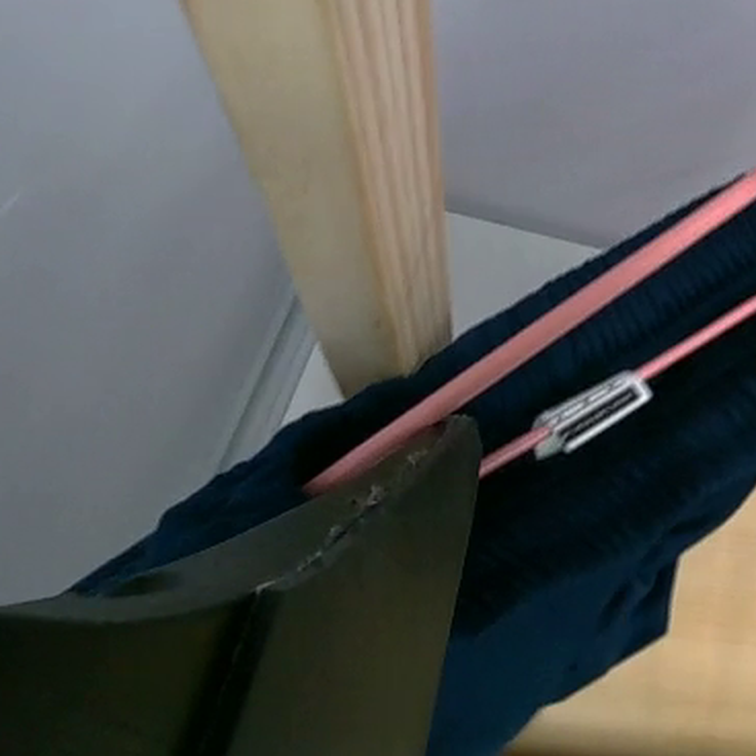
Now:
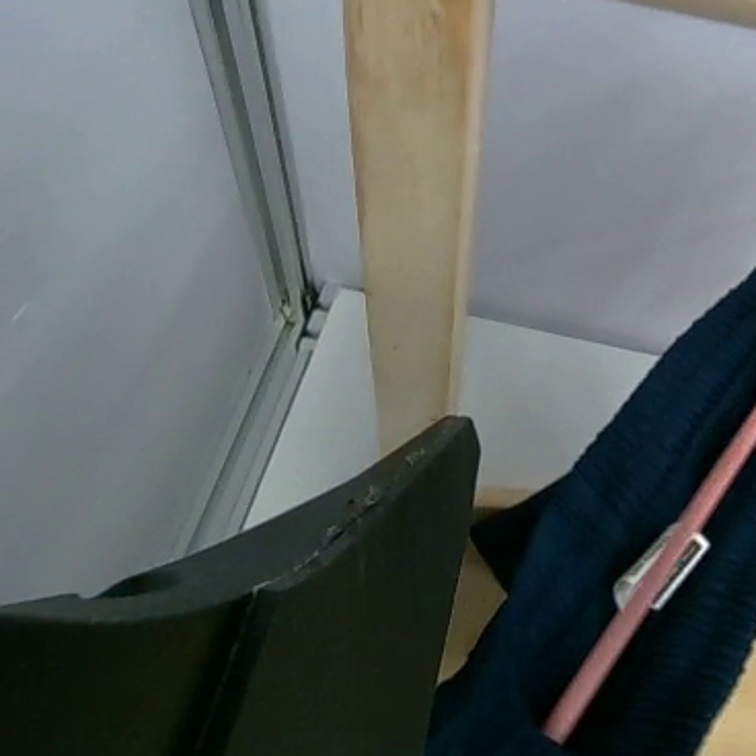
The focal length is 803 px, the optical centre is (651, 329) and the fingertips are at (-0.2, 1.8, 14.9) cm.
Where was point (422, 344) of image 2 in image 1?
[327, 185]
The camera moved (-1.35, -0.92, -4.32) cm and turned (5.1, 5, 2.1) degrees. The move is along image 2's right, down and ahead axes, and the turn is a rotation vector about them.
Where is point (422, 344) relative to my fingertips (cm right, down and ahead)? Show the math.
In image 1: (327, 185)
Lens distortion: small
Corrected for the turn = (327, 185) rotated by (-5.1, -5, -2.1) degrees = (243, 267)
Disparity in x = 243 - 422 = -179 px
Pixels from centre = 243 - 651 = -408 px
Depth = (focal length * move right - pixels from centre * move ahead) / disparity = (803 * (-1.35) - (-408) * (-4.32)) / (-179) = (-1084.05 - 1762.56) / (-179) = -2846.61 / (-179) = 15.9 cm
Right of the camera = (x - centre x) * depth / focal length = (422 - 651) * 15.9 / 803 = -4.5 cm
Down from the camera = (y - centre y) * depth / focal length = (344 - 329) * 15.9 / 803 = 0.3 cm
From the fingertips = (right, down, depth) - fingertips = (-4.5, 0.3, 15.9) - (-0.2, 1.8, 14.9) = (-4.3, -1.5, 1.0) cm
Is that point where the fingertips would close? no
